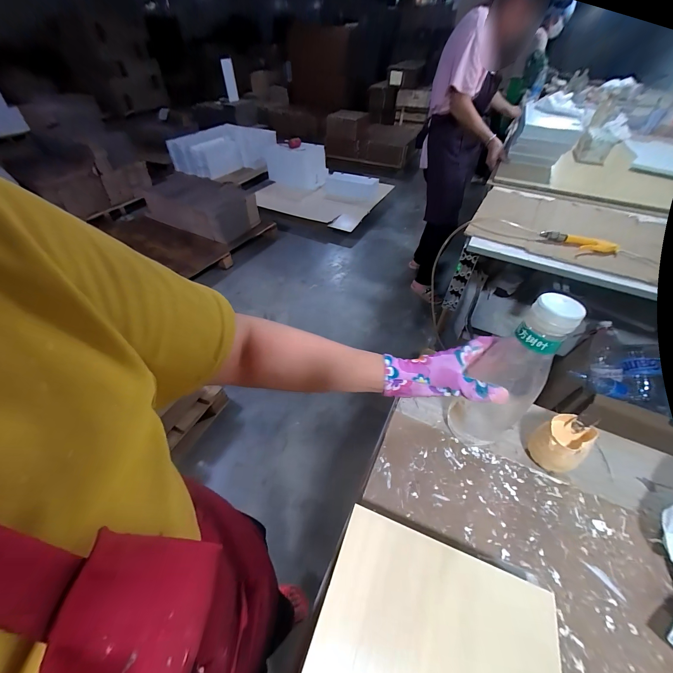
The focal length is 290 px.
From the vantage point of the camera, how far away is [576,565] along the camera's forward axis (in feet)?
1.05

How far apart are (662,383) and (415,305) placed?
1.32m

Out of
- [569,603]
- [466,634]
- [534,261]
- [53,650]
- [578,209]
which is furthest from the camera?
[578,209]

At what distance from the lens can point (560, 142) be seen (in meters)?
1.16

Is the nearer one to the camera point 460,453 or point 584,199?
point 460,453

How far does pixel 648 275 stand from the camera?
0.79 m

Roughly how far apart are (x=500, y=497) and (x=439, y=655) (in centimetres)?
18.4

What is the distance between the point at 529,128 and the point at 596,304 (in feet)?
2.55

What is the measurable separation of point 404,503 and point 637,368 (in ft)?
3.86

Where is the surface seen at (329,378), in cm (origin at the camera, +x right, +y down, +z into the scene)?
(-0.9, 5.2, 35.0)

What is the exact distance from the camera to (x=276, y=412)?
4.816 feet

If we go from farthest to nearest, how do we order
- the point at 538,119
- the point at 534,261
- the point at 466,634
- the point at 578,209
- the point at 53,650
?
the point at 538,119 > the point at 578,209 > the point at 534,261 > the point at 466,634 > the point at 53,650

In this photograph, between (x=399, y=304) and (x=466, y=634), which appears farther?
(x=399, y=304)

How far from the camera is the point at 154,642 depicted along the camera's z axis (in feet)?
0.47

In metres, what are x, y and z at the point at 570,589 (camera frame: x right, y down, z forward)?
(0.251, 0.272, 0.307)

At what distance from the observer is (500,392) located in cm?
31.7

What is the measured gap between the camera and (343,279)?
2.37 metres

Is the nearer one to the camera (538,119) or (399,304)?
(538,119)

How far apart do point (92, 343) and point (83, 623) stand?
12.0 cm

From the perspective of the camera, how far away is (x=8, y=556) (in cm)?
10.3

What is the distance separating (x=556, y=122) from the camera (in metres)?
1.34

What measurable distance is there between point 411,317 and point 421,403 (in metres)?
1.74

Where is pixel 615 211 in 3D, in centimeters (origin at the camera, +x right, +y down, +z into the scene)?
(98.3, -44.1, 100.6)
